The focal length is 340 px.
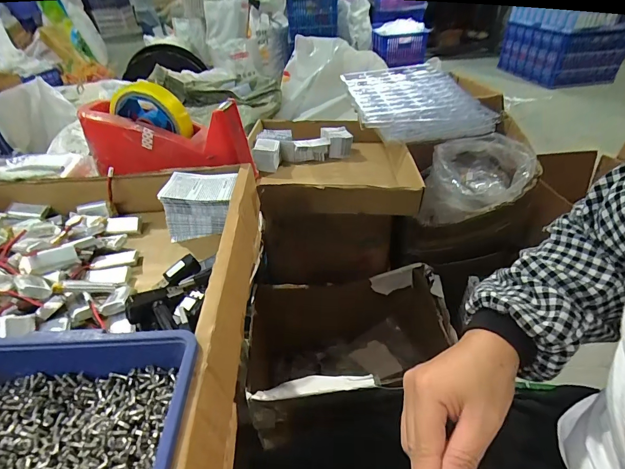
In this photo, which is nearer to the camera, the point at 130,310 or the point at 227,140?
the point at 130,310

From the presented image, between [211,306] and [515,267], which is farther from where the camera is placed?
[515,267]

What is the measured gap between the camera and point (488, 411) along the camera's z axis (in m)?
0.230

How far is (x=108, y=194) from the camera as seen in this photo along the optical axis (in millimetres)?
390

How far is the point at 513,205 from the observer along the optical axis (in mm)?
738

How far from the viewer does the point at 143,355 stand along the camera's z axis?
0.673 feet

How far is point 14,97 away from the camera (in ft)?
4.897

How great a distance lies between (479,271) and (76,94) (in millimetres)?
2403

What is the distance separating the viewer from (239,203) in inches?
12.72

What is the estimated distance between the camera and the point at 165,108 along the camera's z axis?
39.4cm

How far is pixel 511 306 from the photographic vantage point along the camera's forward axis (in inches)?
10.46

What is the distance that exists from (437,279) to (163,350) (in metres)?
0.694

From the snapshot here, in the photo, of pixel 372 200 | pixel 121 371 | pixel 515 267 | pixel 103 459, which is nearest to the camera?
pixel 103 459

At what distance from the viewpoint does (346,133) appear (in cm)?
84.7

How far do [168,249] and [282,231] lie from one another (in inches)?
17.62

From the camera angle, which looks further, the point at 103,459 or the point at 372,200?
the point at 372,200

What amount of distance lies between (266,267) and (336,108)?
25.97 inches

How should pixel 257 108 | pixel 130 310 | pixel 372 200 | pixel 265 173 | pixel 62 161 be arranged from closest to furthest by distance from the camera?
pixel 130 310
pixel 62 161
pixel 372 200
pixel 265 173
pixel 257 108

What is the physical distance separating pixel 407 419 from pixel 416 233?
58.2 cm

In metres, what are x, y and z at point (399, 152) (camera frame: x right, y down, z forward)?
(0.198, -0.189, 0.791)

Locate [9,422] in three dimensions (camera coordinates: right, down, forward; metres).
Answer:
(-0.167, 0.104, 0.190)

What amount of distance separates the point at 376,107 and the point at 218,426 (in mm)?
726

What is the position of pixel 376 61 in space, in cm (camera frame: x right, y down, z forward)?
(31.4, -84.4, 167.7)
